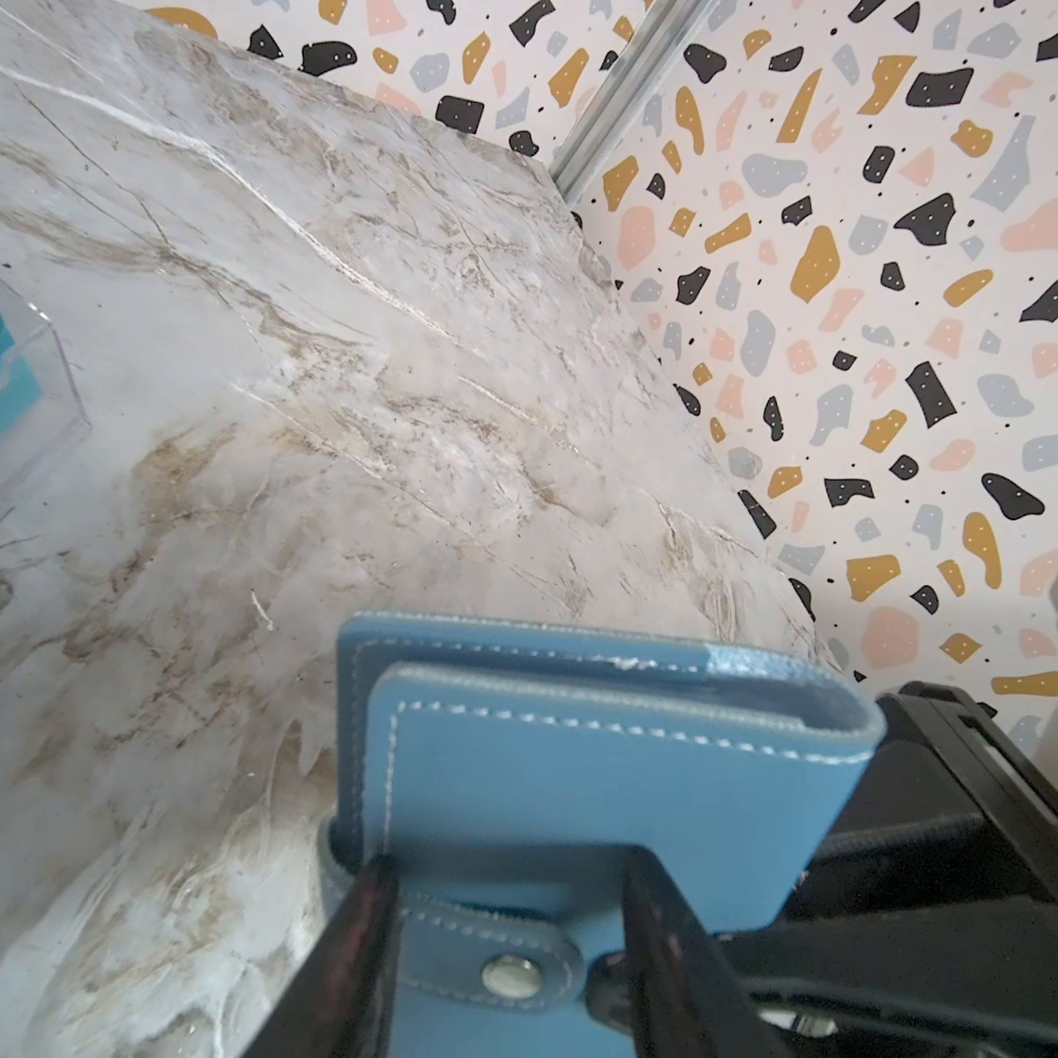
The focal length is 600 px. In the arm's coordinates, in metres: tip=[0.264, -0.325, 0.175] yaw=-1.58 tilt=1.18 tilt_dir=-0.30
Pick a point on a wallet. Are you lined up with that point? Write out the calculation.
Wallet: at (535, 747)
Where the gripper would land if lowered straight down: (505, 901)
Error right in the picture ≈ -0.013 m (measured in the arm's xy plane; from this camera angle, the point appears right of the landing spot)
Error up in the picture ≈ 0.013 m
Picture right, in the arm's axes = (cos(yaw), sin(yaw)) = (cos(-1.58), sin(-1.58)) = (-0.009, -1.000)
Picture up, in the arm's axes = (-sin(yaw), cos(yaw)) = (1.000, -0.009)
Move = error right · picture right + error up · picture up = -0.013 · (-0.009, -1.000) + 0.013 · (1.000, -0.009) = (0.013, 0.013) m
New position = tip + move = (0.264, -0.325) + (0.013, 0.013) = (0.277, -0.312) m
Distance to move = √(0.013² + 0.013²) = 0.018 m
Lined up (within 0.02 m)? 0.018 < 0.02, so yes
